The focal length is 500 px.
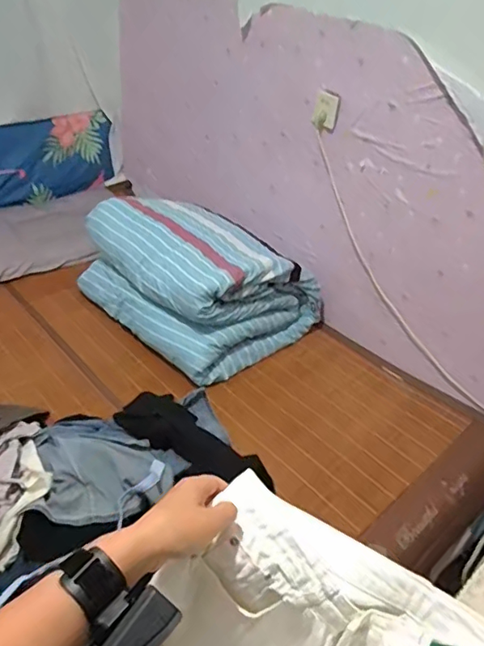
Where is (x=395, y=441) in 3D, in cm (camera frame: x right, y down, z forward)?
(40.9, 31.7, 134.3)

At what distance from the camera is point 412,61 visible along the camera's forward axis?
4.096ft

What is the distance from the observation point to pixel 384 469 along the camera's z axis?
1.27 m

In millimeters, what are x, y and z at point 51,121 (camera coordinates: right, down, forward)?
(-772, -818, 2038)

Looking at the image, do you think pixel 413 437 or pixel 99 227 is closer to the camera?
pixel 413 437

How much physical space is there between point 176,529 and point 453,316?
3.965ft

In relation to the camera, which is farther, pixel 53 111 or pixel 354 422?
pixel 53 111

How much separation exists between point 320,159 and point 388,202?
11.09 inches

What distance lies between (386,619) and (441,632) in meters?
0.05

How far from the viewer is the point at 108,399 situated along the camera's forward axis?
1483mm

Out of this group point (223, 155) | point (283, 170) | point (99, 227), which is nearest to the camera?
point (99, 227)

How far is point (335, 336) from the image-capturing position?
1.71m

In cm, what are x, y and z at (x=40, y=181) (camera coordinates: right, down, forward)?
(-84.9, -59.6, 212.2)

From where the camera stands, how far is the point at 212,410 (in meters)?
1.35

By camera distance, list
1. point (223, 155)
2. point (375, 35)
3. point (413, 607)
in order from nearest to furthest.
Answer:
point (413, 607), point (375, 35), point (223, 155)

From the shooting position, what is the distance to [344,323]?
5.562 feet

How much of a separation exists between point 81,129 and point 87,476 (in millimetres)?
1634

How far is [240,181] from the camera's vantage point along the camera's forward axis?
6.402 ft

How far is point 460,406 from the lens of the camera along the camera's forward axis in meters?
1.50

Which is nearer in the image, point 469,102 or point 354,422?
point 469,102

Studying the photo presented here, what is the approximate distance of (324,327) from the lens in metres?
1.75

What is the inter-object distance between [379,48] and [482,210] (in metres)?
0.50

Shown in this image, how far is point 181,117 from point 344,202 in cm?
85.3
